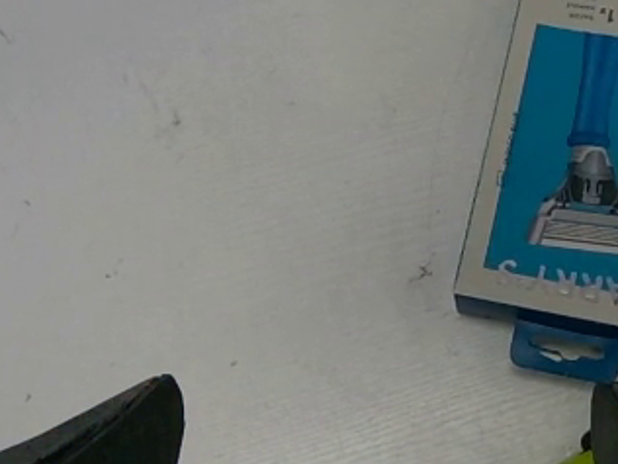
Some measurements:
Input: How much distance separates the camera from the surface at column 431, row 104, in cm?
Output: Looks like 42.2cm.
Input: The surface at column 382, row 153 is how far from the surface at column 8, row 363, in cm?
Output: Estimated: 22.9cm.
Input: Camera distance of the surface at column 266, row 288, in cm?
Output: About 40.8cm.
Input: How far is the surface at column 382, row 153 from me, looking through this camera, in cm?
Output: It's 41.9cm away.
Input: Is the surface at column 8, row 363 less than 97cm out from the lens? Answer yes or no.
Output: yes
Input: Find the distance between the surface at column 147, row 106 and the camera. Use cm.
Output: The camera is 46.5cm from the surface at column 147, row 106.
